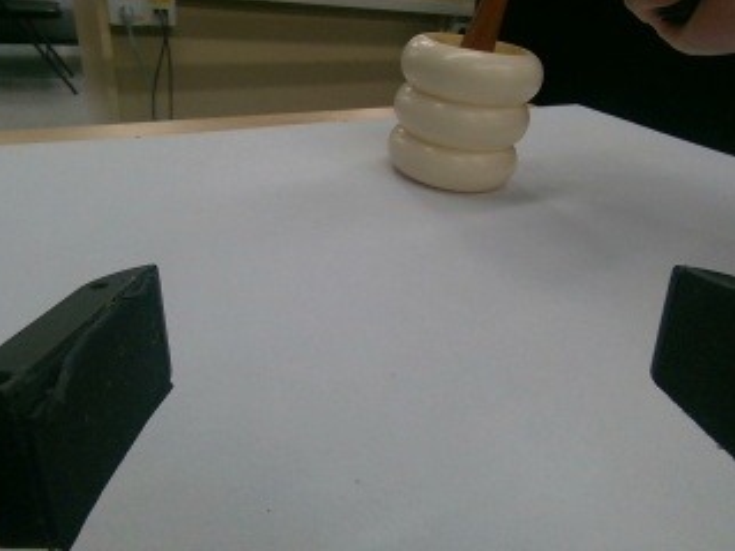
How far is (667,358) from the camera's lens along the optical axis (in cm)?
10.0

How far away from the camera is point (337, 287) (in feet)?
0.85

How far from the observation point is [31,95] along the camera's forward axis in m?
2.53

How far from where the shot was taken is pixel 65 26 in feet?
8.96

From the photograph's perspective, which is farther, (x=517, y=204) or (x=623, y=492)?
(x=517, y=204)

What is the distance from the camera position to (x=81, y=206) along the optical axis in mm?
294

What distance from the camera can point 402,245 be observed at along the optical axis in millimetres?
304

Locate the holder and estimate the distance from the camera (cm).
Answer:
(464, 111), 34.9 cm

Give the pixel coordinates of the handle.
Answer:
(489,19)

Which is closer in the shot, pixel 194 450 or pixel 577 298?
pixel 194 450

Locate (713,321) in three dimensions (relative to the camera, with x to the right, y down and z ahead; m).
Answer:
(0.062, 0.008, 0.090)

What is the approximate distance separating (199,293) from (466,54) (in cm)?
23.5

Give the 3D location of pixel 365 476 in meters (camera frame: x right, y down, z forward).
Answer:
(-0.001, 0.068, 0.170)

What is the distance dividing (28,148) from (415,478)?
0.35 metres

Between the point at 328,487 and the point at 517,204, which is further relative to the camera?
the point at 517,204

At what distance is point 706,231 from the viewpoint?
1.260 ft

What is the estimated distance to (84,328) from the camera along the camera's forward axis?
6.9 cm

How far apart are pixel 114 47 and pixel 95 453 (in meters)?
1.57

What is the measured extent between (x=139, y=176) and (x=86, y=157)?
0.05 metres
